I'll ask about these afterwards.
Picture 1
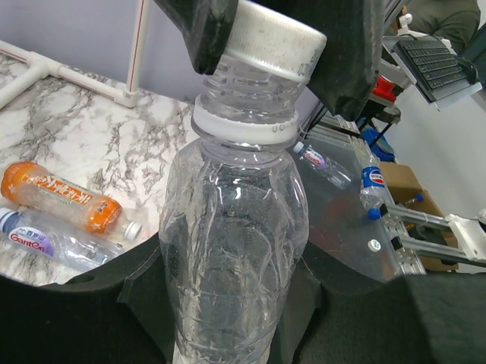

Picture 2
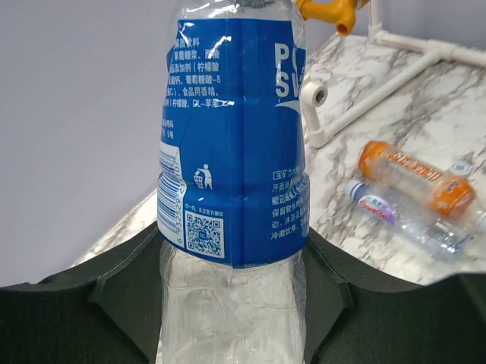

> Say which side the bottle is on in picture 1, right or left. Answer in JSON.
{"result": "left"}
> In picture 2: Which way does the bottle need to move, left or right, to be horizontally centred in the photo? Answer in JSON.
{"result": "left"}
